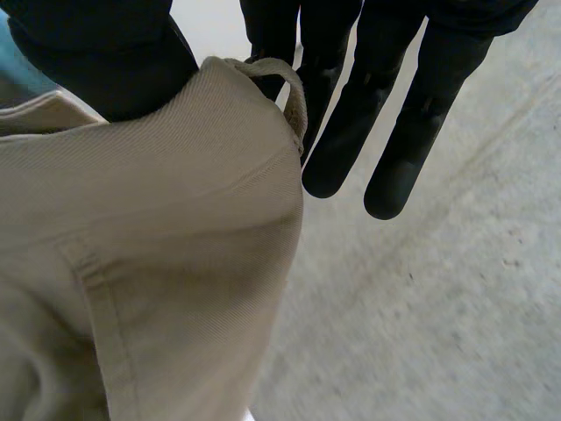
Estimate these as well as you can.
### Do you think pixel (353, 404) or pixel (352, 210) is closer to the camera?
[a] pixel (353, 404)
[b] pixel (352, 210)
[a] pixel (353, 404)

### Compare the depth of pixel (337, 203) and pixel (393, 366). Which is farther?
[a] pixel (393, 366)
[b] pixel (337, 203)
[b] pixel (337, 203)

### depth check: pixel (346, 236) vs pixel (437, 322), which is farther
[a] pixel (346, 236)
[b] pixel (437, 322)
[a] pixel (346, 236)

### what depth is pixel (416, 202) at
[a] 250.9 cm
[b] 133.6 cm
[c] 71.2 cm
[c] 71.2 cm

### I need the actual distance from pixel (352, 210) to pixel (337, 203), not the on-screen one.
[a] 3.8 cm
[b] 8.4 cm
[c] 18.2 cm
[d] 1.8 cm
[a] 3.8 cm

